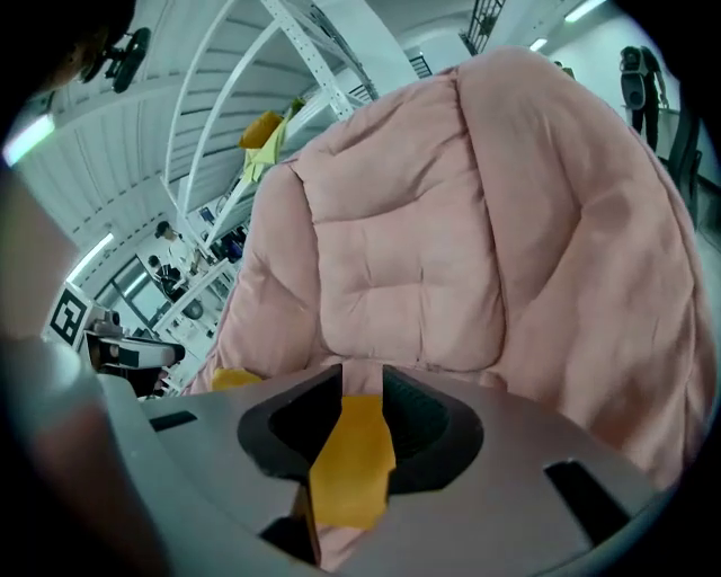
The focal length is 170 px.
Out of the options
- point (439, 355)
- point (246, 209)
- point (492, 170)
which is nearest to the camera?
point (492, 170)

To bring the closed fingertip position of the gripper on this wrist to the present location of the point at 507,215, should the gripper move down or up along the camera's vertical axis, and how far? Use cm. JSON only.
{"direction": "up", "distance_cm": 13.2}

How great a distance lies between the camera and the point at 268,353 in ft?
0.95

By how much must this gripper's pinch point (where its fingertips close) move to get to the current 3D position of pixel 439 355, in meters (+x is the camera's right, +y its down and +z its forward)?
(0.128, 0.056, 0.132)

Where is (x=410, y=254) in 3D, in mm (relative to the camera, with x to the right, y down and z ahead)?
(81, -51, 273)

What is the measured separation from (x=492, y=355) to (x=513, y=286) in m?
0.10

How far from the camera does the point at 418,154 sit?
21.8 cm

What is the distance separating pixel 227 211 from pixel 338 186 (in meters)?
1.07

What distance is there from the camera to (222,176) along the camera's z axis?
1.13 meters

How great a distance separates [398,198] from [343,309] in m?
0.23

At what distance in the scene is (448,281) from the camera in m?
0.23

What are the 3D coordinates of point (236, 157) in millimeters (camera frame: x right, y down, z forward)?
(-1037, -1055, 1013)

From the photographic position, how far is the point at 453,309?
0.740 ft

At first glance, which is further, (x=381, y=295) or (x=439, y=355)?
(x=381, y=295)

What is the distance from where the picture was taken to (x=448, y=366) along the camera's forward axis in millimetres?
234

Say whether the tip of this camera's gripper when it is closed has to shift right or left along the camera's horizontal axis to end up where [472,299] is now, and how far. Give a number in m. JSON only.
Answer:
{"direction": "right", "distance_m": 0.157}

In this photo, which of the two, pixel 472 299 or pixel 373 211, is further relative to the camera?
pixel 373 211

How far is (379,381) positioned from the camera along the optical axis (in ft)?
0.94

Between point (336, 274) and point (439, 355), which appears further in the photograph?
point (336, 274)

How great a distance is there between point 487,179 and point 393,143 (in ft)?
0.51

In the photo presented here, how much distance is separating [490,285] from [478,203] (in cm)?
11.5

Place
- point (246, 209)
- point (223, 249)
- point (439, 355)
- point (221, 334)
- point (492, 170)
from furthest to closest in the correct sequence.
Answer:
point (223, 249) → point (246, 209) → point (221, 334) → point (439, 355) → point (492, 170)

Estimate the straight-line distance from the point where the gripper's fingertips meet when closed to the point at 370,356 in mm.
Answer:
230

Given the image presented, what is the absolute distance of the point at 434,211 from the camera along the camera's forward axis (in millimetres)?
239

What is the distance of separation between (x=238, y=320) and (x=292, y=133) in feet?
2.12

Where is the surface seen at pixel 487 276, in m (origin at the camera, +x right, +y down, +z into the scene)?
(0.165, -0.011, 0.194)

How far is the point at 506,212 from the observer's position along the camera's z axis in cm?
15.2
